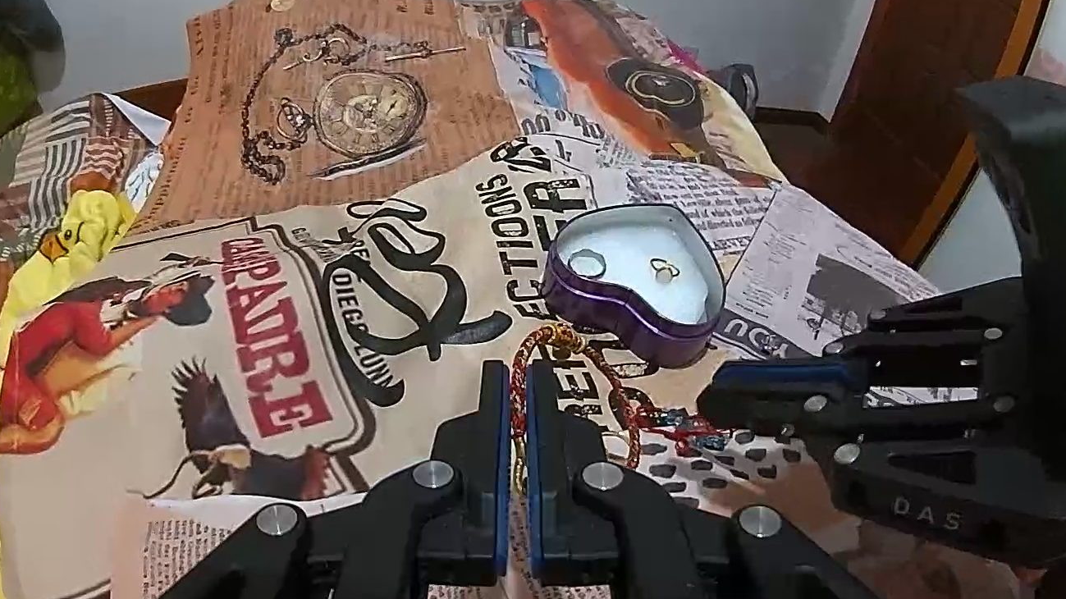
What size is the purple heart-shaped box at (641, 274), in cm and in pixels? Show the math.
True span ≈ 10.0 cm
Opposite edges: (557, 234), (721, 313)
Span in the image = √((721 - 557)² + (313 - 234)²) = 182 px
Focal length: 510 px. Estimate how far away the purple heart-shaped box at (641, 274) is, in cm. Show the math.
Distance = focal length · true span / span in the image = 510 · 10.0 / 182 = 28.0 cm
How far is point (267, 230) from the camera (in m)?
0.407
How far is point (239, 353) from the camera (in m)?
0.226
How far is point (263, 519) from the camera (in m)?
0.064
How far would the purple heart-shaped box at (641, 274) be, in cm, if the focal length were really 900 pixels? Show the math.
Distance = focal length · true span / span in the image = 900 · 10.0 / 182 = 49.5 cm
